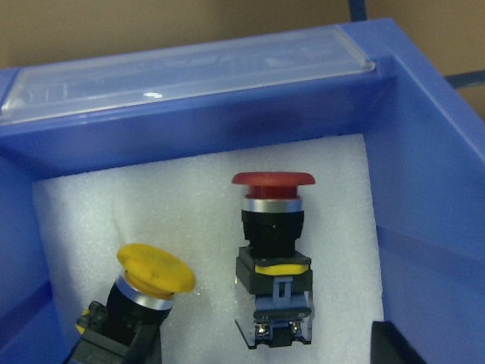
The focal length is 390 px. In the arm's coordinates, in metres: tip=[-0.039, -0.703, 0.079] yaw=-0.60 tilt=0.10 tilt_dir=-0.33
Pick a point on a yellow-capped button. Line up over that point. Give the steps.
Yellow-capped button: at (155, 271)
Where the gripper would land: (258, 326)
Offset right in the picture ≈ -0.045 m
Offset up in the picture ≈ 0.023 m
Picture right, in the arm's axes = (cos(yaw), sin(yaw)) = (cos(-0.60), sin(-0.60)) = (0.825, -0.565)
Picture up, in the arm's axes = (-sin(yaw), cos(yaw)) = (0.565, 0.825)
Move = offset right * picture right + offset up * picture up = -0.045 * (0.825, -0.565) + 0.023 * (0.565, 0.825) = (-0.024, 0.044) m
Target = tip + move = (-0.039, -0.703) + (-0.024, 0.044) = (-0.063, -0.659) m
Length of the move = sqrt((-0.024)^2 + 0.044^2) = 0.050 m
Lined up before the move (within 0.02 m)? 0.050 >= 0.02, so no
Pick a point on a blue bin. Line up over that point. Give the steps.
Blue bin: at (348, 78)
Where the gripper would land: (258, 326)
Offset right in the picture ≈ 0.038 m
Offset up in the picture ≈ 0.105 m
Picture right, in the arm's axes = (cos(yaw), sin(yaw)) = (cos(-0.60), sin(-0.60)) = (0.825, -0.565)
Picture up, in the arm's axes = (-sin(yaw), cos(yaw)) = (0.565, 0.825)
Move = offset right * picture right + offset up * picture up = 0.038 * (0.825, -0.565) + 0.105 * (0.565, 0.825) = (0.091, 0.065) m
Target = tip + move = (-0.039, -0.703) + (0.091, 0.065) = (0.052, -0.638) m
Length of the move = sqrt(0.091^2 + 0.065^2) = 0.112 m
Lined up before the move (within 0.02 m)? 0.112 >= 0.02, so no
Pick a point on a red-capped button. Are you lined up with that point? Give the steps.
Red-capped button: at (267, 185)
Where the gripper would land: (258, 326)
Offset right in the picture ≈ 0.005 m
Offset up in the picture ≈ 0.060 m
Picture right, in the arm's axes = (cos(yaw), sin(yaw)) = (cos(-0.60), sin(-0.60)) = (0.825, -0.565)
Picture up, in the arm's axes = (-sin(yaw), cos(yaw)) = (0.565, 0.825)
Move = offset right * picture right + offset up * picture up = 0.005 * (0.825, -0.565) + 0.060 * (0.565, 0.825) = (0.038, 0.047) m
Target = tip + move = (-0.039, -0.703) + (0.038, 0.047) = (-0.001, -0.656) m
Length of the move = sqrt(0.038^2 + 0.047^2) = 0.060 m
Lined up (within 0.02 m)? 0.060 >= 0.02, so no
